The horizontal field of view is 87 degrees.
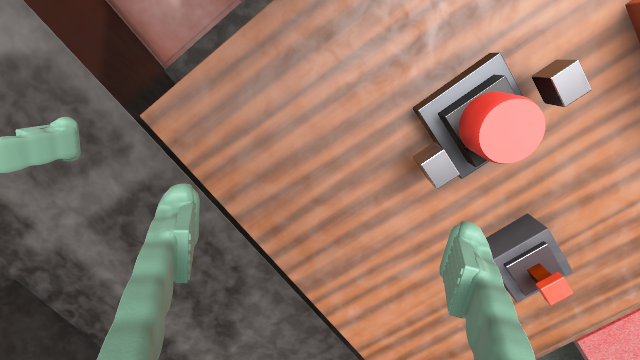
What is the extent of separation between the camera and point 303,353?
3.728 ft

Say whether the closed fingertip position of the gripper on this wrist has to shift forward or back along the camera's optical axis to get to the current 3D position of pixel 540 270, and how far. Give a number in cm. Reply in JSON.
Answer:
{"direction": "forward", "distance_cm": 33.8}

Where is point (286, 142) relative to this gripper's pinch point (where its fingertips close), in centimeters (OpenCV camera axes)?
(-5.4, -8.4, 34.8)

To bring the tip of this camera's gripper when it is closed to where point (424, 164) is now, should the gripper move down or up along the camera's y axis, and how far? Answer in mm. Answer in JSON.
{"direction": "up", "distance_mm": 46}

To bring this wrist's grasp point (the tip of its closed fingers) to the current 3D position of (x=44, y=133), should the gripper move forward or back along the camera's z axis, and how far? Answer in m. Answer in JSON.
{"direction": "forward", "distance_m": 0.067}

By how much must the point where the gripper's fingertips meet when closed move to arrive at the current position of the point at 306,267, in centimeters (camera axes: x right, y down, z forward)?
(-2.6, 12.9, 42.5)

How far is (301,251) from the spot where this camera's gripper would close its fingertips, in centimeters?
42.7

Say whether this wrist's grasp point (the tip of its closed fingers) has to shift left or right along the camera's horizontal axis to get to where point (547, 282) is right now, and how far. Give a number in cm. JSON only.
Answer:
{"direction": "right", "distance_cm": 32.2}

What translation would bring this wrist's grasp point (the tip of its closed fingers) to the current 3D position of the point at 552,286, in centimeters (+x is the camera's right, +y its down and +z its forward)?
(32.7, 12.5, 30.4)

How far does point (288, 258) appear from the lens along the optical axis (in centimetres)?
59.3

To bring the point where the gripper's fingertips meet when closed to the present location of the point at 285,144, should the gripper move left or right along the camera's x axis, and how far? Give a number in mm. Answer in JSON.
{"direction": "left", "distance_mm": 55}

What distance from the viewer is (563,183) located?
550 millimetres

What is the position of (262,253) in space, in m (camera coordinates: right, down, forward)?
(-0.173, 0.221, 1.018)

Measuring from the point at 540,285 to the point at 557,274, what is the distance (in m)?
0.03

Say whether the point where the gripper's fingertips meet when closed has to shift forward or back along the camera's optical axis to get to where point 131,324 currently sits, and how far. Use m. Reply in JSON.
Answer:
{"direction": "back", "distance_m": 0.086}

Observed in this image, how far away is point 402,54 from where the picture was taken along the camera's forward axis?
18.94 inches

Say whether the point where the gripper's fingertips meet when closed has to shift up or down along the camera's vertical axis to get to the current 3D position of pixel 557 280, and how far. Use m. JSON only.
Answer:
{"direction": "down", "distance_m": 0.116}

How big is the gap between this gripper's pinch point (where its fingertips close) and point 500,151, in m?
0.33

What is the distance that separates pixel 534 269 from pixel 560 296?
0.158 ft

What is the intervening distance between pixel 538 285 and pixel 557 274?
3.0 centimetres
